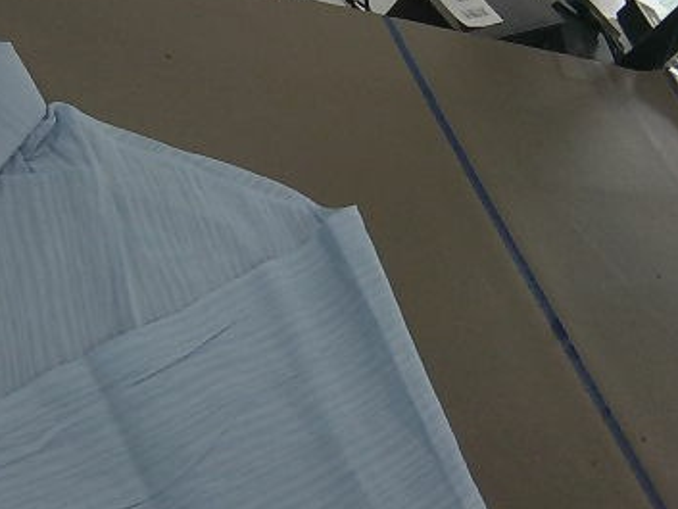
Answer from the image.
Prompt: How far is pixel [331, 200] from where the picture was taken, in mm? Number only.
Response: 499

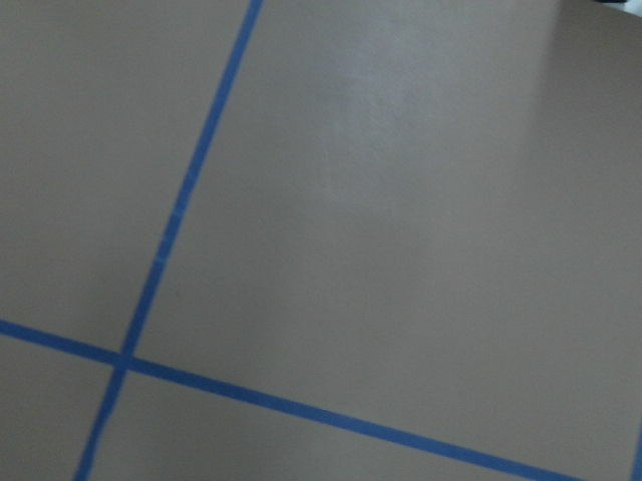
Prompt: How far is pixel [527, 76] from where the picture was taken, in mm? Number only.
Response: 390

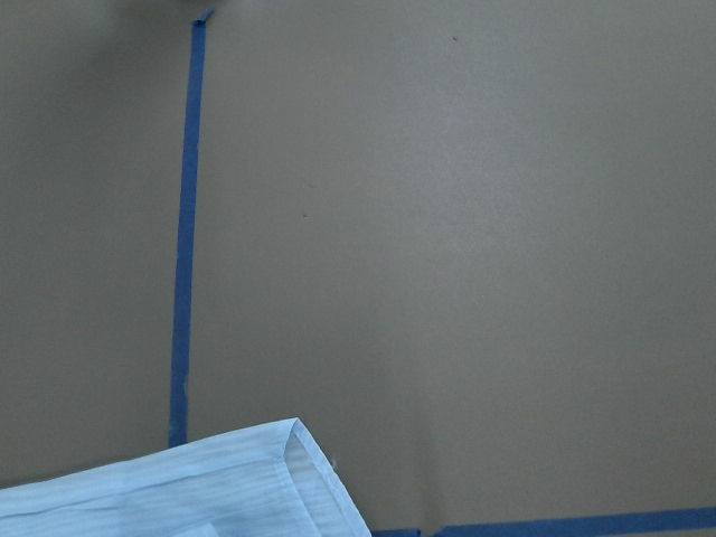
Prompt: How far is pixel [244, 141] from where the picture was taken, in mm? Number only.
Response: 345

